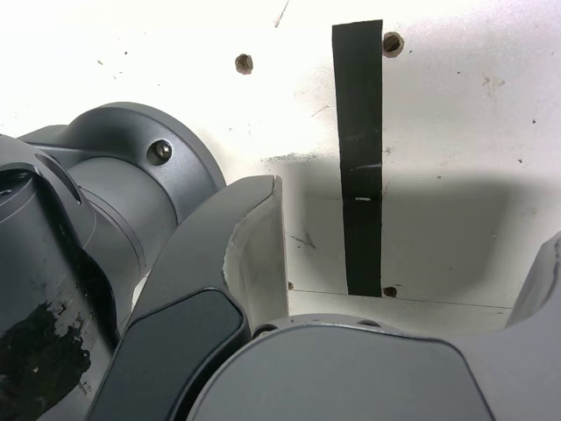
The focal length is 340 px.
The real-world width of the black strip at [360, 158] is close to 2.0 cm.
